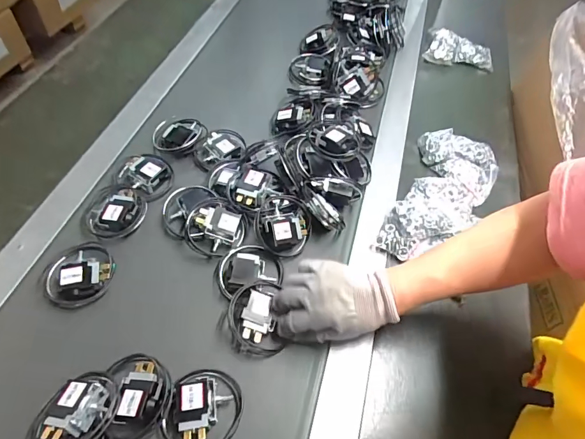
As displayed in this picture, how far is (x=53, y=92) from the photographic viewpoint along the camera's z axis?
664 millimetres

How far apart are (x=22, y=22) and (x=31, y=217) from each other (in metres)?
1.721

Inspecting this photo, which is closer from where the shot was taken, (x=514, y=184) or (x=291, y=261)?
(x=291, y=261)

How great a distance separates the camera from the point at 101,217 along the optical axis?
1.730 feet

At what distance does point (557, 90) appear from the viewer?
590 mm

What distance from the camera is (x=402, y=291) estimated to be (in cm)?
41.5

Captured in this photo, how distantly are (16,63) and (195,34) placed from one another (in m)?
1.484

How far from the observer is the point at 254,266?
499mm

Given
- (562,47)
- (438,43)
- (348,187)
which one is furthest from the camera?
(438,43)

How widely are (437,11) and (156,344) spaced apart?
983 millimetres

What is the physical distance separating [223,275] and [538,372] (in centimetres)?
37.3

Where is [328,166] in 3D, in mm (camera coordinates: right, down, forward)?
(53, -77, 579)

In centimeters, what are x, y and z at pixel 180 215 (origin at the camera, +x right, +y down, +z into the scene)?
(-15.7, -0.6, 55.2)

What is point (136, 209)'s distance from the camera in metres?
0.550

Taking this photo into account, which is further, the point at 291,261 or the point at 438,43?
the point at 438,43

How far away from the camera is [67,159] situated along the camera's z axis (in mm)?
696

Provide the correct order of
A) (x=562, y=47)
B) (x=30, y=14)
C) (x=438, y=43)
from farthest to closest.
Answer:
(x=30, y=14), (x=438, y=43), (x=562, y=47)

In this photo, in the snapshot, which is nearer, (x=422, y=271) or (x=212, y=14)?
(x=422, y=271)

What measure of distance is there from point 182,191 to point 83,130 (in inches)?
11.28

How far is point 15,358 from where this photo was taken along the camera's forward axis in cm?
45.9

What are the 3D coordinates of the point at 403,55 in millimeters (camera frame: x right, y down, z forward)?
(237, -350, 845)

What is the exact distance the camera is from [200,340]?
1.666 ft

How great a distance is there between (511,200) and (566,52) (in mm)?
253
